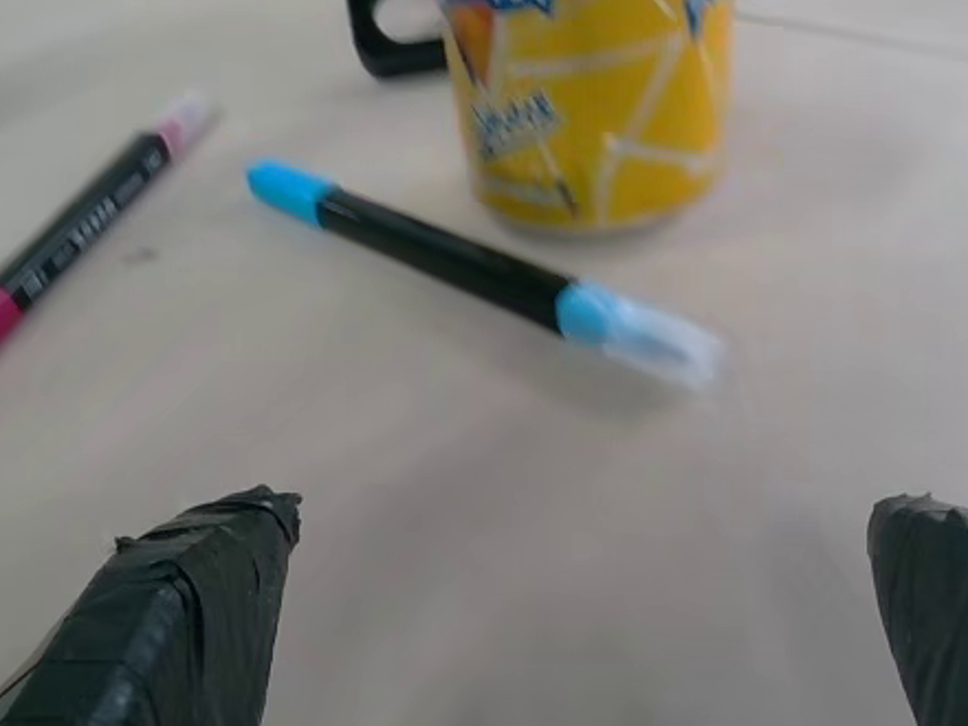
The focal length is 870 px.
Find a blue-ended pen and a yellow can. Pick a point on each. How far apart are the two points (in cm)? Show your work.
Blue-ended pen: at (586, 315), depth ≈ 17.0 cm
Yellow can: at (586, 25), depth ≈ 16.6 cm
Difference in the image plane ≈ 5.6 cm
Depth difference = 17.0 - 16.6 = 0.4 cm
Distance = √(difference in the image plane² + depth difference²) = √(5.6² + 0.4²) = 5.6 cm
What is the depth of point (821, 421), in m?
0.148
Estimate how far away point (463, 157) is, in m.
0.234
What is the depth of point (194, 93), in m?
0.281
